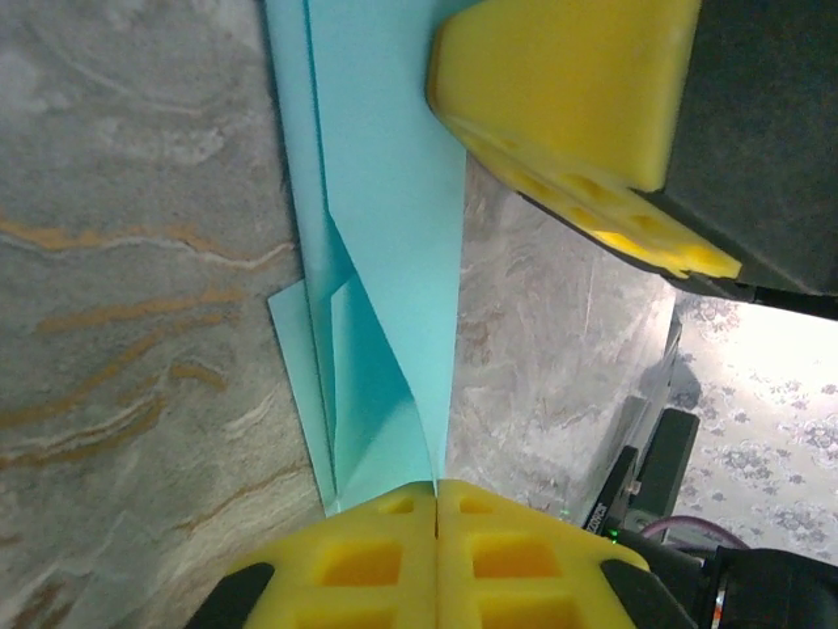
How far in the gripper's pointing direction does the folded paper at (386,197) lie beyond the fingertips? Give it in centimeters. Reply in plain English.
1.4 centimetres from the fingertips.
How much should the hand move in the plane perpendicular to the gripper's axis to point right at the folded paper at (386,197)? Give it in centimeters. Reply in plain English.
Translate 0.8 centimetres to the left and 5.3 centimetres up.
